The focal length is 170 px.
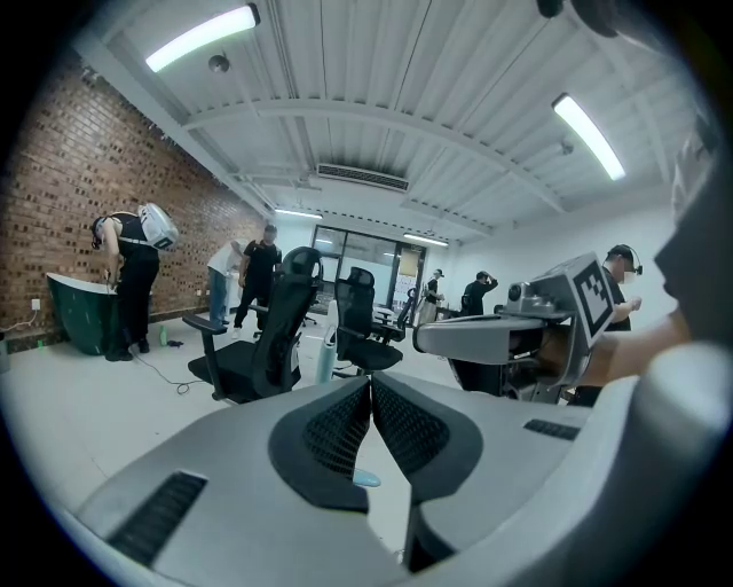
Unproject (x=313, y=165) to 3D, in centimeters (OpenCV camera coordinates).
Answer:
(-95.8, -212.0, 249.6)

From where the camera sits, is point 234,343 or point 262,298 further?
point 262,298

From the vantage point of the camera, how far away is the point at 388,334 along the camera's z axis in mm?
1686

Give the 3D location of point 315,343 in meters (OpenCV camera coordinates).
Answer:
(-0.859, 0.846, 2.617)

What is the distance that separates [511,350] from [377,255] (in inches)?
192.13

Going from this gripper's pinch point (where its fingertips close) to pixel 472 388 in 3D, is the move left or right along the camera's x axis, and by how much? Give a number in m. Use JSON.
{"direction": "right", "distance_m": 0.093}

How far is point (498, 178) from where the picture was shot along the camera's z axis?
72.18 inches

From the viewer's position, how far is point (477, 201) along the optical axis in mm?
2691

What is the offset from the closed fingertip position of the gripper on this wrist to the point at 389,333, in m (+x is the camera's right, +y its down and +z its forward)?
(0.194, 0.372, 1.569)

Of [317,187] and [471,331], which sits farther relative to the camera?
[317,187]

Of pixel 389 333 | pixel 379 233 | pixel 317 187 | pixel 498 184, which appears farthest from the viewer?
pixel 379 233

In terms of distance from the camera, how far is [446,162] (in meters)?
2.004

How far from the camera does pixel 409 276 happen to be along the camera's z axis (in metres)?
4.859

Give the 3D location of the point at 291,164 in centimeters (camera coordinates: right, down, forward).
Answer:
(-134.6, -216.8, 244.8)

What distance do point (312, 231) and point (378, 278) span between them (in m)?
2.301

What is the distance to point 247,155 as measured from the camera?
212.3 cm

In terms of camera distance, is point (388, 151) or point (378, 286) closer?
point (388, 151)

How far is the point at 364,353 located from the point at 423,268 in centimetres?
403.4

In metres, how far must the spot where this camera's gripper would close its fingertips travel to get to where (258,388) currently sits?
0.827

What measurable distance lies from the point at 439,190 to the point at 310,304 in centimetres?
298.3

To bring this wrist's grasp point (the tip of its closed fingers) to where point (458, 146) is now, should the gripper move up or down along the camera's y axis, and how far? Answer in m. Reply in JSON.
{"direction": "up", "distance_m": 1.648}

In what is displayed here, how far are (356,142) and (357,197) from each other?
146.0 cm

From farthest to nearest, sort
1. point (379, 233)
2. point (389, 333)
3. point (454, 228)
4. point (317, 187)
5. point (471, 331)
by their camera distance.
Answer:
point (379, 233)
point (454, 228)
point (317, 187)
point (389, 333)
point (471, 331)

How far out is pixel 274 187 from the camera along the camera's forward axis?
3.134 m

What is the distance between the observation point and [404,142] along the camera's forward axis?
5.990 feet

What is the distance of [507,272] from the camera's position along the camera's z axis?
2971mm

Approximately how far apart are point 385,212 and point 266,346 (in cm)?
407.9
